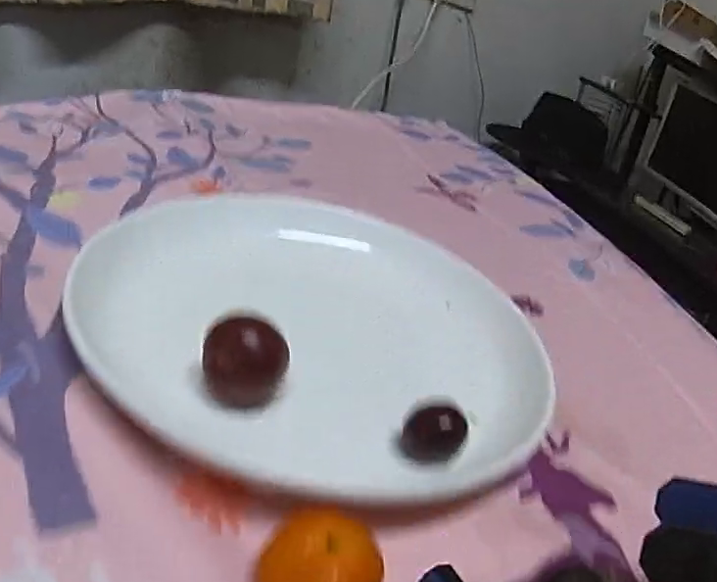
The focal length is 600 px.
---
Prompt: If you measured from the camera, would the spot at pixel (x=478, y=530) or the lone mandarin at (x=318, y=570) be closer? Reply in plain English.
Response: That would be the lone mandarin at (x=318, y=570).

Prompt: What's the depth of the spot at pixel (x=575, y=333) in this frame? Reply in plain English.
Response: It's 17.0 inches away.

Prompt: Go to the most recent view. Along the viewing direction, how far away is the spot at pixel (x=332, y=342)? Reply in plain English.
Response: I'd say 13.0 inches.

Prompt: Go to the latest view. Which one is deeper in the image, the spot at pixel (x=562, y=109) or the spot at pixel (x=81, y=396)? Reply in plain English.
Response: The spot at pixel (x=562, y=109) is farther.

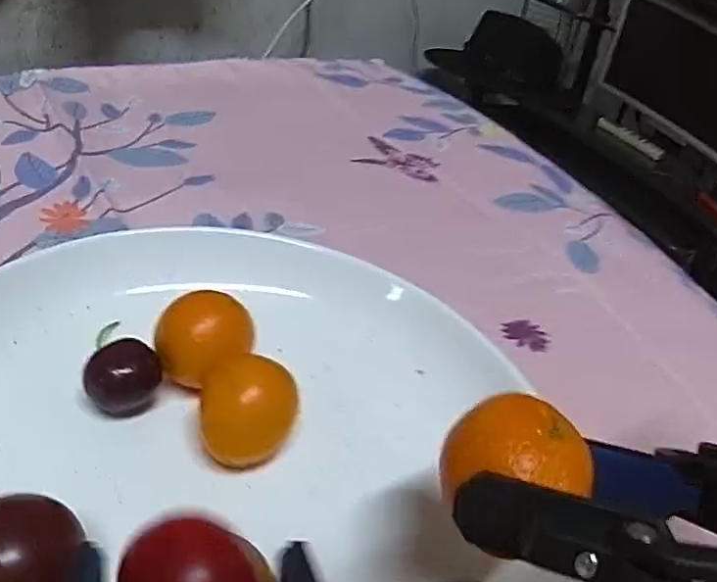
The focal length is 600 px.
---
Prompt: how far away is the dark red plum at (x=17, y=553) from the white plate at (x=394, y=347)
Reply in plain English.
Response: Somewhere around 7.2 inches.

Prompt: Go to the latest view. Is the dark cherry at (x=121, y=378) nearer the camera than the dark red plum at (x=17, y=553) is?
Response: No

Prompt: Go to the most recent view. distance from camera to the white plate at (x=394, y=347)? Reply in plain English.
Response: Around 10.7 inches.

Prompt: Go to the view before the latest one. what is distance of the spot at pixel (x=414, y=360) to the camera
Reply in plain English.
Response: It's 13.4 inches away.

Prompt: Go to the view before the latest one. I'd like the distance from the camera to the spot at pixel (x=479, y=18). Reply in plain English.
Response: Looks like 51.8 inches.

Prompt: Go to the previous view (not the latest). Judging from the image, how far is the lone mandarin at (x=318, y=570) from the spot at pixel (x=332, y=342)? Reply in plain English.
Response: approx 6.5 inches

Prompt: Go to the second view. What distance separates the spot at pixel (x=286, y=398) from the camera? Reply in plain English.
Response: The camera is 8.1 inches from the spot at pixel (x=286, y=398).

